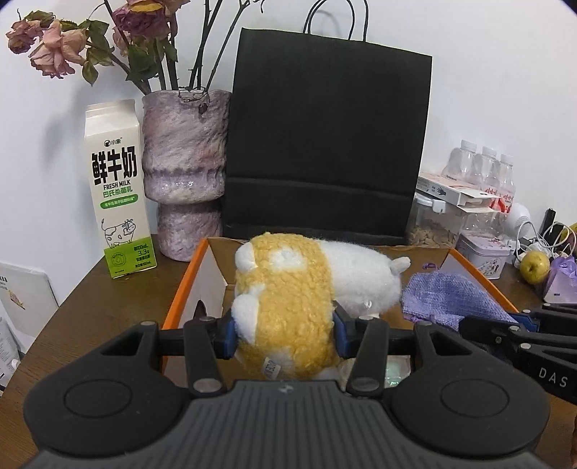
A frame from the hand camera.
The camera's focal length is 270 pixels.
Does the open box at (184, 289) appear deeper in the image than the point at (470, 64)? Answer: no
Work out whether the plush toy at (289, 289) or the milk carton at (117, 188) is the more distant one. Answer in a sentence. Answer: Between the milk carton at (117, 188) and the plush toy at (289, 289), the one that lies farther from the camera is the milk carton.
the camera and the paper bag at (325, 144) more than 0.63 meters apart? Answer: no
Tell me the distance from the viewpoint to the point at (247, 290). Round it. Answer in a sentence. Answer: The point at (247, 290) sits 5 inches from the camera.
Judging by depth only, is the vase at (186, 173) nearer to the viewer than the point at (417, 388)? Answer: no
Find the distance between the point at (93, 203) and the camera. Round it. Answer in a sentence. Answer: Measured from the camera, the point at (93, 203) is 10 inches away.
